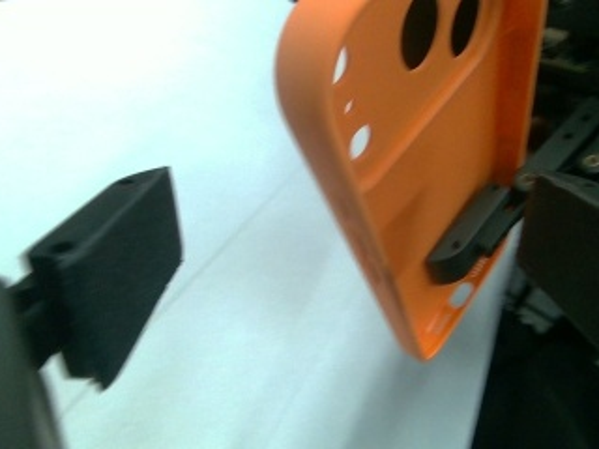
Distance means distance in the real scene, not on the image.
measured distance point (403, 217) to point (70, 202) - 234 mm
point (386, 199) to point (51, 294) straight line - 79 mm
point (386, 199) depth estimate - 111 mm
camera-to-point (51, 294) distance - 70 mm
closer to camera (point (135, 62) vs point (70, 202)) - point (70, 202)
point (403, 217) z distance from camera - 122 mm
